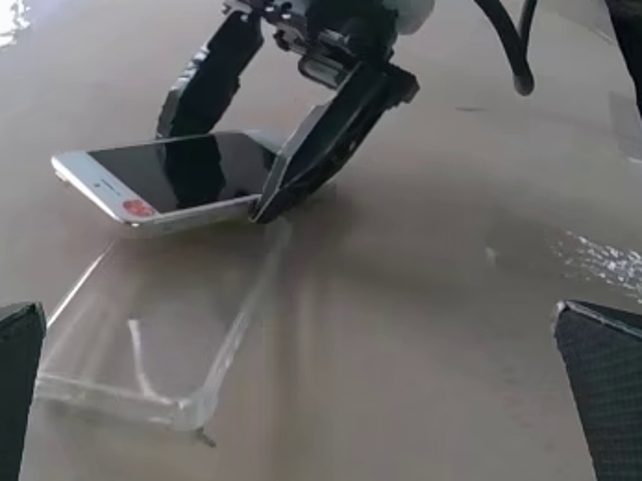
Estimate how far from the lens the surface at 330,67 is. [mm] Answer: 303mm
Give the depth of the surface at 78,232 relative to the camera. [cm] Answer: 27cm
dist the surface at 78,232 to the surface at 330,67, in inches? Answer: 5in
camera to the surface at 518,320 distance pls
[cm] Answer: 29cm
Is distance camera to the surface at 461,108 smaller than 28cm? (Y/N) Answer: N
